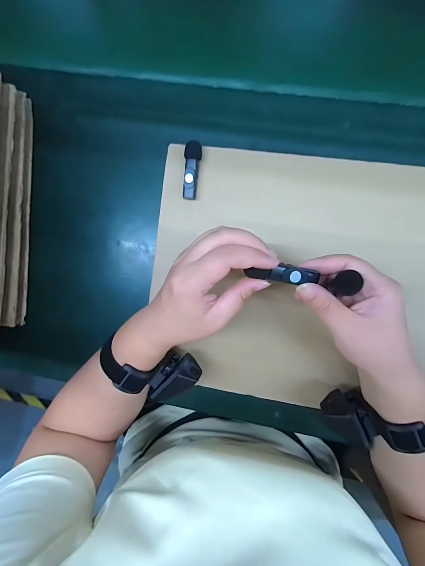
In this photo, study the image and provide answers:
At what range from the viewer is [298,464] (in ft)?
0.882

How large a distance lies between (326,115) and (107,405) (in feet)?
1.350

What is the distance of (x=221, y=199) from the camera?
314 millimetres

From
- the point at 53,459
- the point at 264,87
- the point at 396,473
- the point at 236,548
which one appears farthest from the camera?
the point at 264,87

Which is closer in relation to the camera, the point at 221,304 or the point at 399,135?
the point at 221,304

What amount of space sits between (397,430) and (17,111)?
53.5 cm

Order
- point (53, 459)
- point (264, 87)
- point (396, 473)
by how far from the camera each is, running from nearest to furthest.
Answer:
point (53, 459)
point (396, 473)
point (264, 87)

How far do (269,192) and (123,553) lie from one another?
1.160ft

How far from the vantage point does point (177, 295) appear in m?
0.195

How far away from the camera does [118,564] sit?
0.545 ft

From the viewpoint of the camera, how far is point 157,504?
7.98 inches

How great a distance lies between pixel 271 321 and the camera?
0.332 m

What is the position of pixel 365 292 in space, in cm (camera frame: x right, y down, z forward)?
(12.7, 0.8, 21.0)

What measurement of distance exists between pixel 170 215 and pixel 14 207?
0.648 feet

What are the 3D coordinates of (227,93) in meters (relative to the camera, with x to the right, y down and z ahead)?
(0.019, -0.237, 0.315)

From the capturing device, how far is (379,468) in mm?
287

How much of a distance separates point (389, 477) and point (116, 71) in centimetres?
60.1

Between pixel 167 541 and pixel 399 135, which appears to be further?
pixel 399 135

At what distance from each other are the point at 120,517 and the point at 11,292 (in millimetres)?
294

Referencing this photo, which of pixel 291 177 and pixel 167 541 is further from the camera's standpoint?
pixel 291 177

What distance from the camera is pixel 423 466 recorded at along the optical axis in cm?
25.4

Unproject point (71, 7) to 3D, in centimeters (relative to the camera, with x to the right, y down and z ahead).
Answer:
(-39.4, -77.2, 70.8)

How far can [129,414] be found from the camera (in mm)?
312
